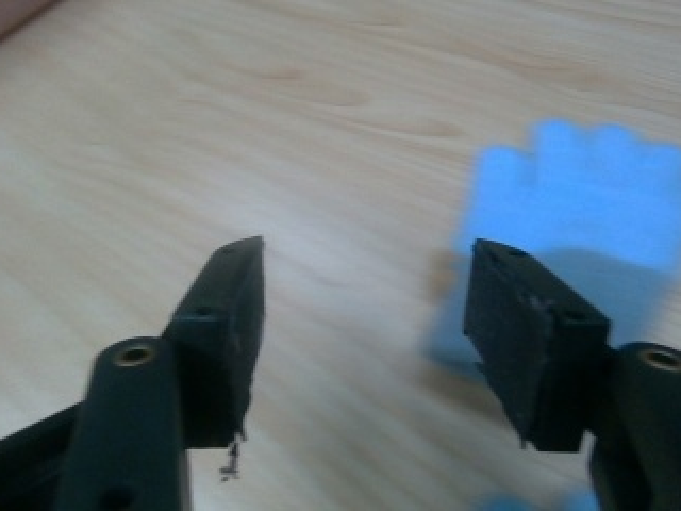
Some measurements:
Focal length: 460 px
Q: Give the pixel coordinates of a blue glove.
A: (594, 201)
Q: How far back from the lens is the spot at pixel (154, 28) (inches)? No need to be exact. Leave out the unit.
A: 11
